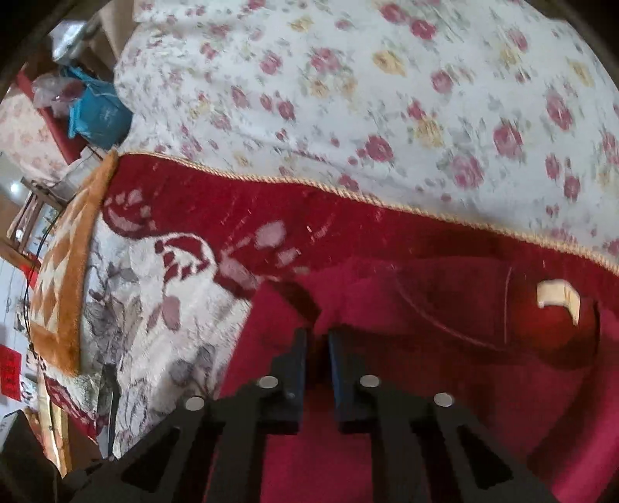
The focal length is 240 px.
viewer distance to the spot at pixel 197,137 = 26.9 centimeters
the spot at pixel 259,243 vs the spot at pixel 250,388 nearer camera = the spot at pixel 250,388
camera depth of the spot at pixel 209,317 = 18.3 centimeters
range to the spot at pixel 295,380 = 8.0 centimeters
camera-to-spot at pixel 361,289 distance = 13.9 centimeters
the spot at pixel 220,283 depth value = 19.4 centimeters
